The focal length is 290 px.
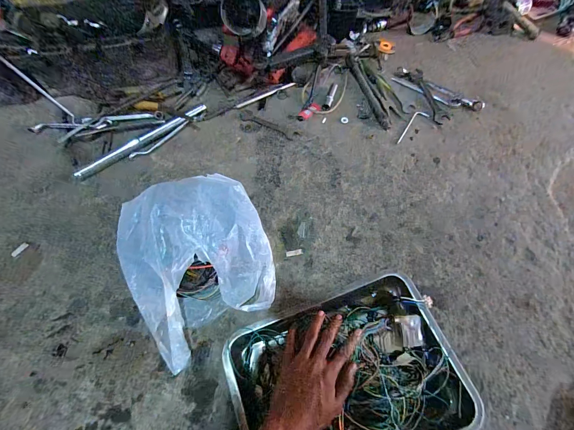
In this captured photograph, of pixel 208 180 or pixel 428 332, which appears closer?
pixel 428 332

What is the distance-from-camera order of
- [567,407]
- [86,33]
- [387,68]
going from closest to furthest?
[567,407] → [86,33] → [387,68]

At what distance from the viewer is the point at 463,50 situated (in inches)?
32.32

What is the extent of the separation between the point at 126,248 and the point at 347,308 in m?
0.425

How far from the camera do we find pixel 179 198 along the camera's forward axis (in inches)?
20.90

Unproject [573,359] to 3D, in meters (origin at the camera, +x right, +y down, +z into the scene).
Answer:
(0.495, 0.251, 0.510)

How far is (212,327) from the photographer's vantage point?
21.34 inches

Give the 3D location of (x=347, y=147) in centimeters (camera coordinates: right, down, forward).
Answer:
(14.3, -16.0, 69.8)

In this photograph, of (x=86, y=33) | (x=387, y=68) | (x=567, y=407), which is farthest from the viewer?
(x=387, y=68)

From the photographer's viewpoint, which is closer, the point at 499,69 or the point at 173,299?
the point at 173,299

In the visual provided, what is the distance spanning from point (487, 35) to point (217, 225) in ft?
2.995

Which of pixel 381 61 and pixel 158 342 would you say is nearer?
pixel 158 342

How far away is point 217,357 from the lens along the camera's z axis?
522mm

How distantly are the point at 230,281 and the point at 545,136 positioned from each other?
0.799 meters

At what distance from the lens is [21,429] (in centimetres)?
48.5

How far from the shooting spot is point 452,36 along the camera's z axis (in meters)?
0.837

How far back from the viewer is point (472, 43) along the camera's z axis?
2.706 feet

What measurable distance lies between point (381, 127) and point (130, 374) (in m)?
0.734

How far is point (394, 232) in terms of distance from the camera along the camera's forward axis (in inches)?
24.19

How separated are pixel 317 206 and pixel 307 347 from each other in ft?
0.943

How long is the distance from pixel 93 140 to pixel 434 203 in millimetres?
792

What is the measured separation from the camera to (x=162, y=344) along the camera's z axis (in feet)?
1.640

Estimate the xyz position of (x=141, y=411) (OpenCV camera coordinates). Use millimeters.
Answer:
(-242, 329, 492)
